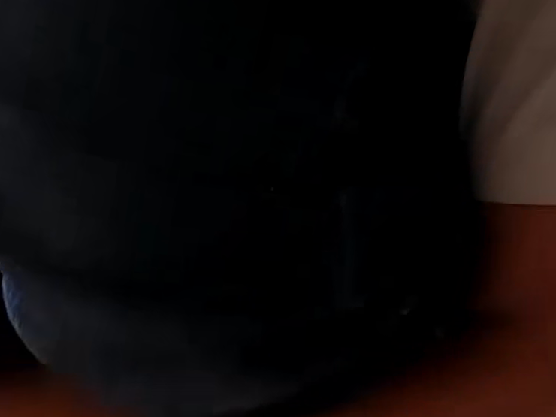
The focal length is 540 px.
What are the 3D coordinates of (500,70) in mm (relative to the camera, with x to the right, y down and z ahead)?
(75, -46, 175)

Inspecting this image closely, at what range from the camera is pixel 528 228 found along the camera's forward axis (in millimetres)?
179

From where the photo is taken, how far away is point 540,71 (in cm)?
16.4

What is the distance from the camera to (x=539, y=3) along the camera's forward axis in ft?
0.519

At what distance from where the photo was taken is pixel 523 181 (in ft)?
0.573

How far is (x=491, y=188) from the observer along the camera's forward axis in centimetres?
18.4

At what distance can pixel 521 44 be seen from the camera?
6.53 inches

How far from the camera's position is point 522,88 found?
0.556 feet

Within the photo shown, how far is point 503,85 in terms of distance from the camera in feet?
0.574

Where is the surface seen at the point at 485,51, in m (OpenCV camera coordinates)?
(0.071, -0.053, 0.179)

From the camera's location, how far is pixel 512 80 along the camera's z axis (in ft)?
0.563
